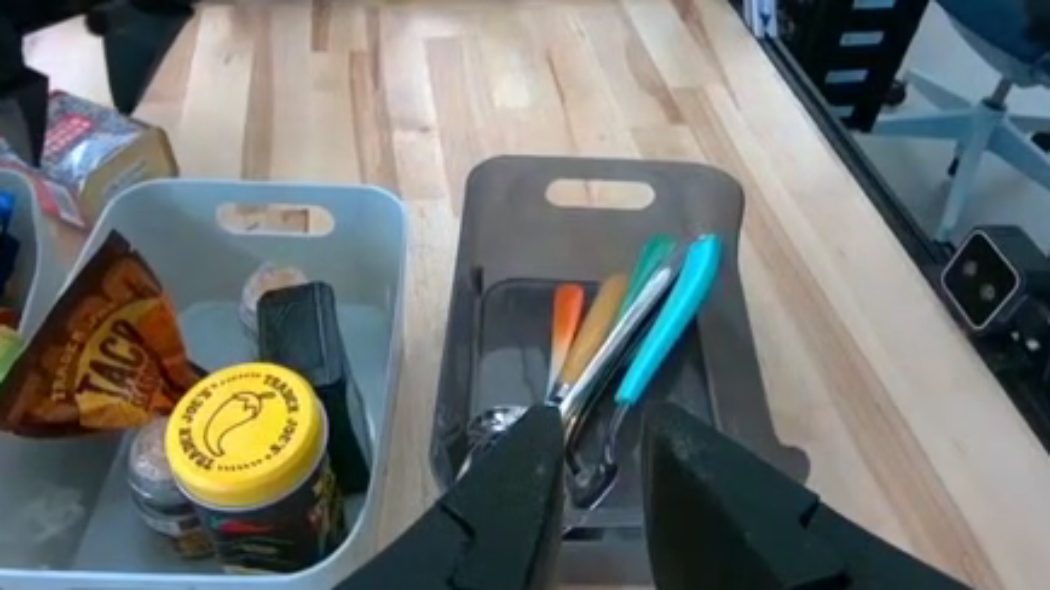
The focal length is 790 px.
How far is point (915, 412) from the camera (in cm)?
39.6
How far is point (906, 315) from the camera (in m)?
0.44
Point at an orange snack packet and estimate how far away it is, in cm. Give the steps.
Location: (102, 376)
Endpoints: (50, 435), (163, 294)
Size in pixels = sqrt((163 - 50)^2 + (435 - 294)^2) = 181 px
Actual size ≈ 6.6 cm
Depth = focal length * actual size / size in pixels = 790 * 6.6 / 181 = 28.8 cm
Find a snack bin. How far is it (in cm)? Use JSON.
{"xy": [44, 530], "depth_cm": 29.4}
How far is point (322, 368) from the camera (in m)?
0.29
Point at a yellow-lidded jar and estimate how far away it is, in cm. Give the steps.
Location: (247, 421)
Endpoints: (180, 485), (324, 456)
Size in pixels = sqrt((324 - 180)^2 + (485 - 456)^2) = 147 px
Actual size ≈ 4.3 cm
Depth = focal length * actual size / size in pixels = 790 * 4.3 / 147 = 23.1 cm
